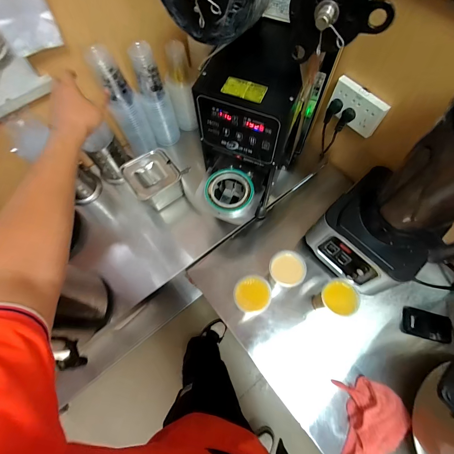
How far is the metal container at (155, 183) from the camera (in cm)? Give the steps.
Edge pixels: (140, 200), (189, 167)
Physical size ≈ 17.8 cm
Apparent size = √((189 - 140)² + (200 - 167)²) = 59 px
Focal length ≈ 260 px
Depth = focal length × physical size / apparent size = 260 × 17.8 / 59 = 78.4 cm
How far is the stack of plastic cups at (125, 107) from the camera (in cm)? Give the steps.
Edge pixels: (96, 44), (146, 152)
Physical size ≈ 34.5 cm
Apparent size = √((146 - 96)² + (152 - 44)²) = 119 px
Depth = focal length × physical size / apparent size = 260 × 34.5 / 119 = 75.4 cm
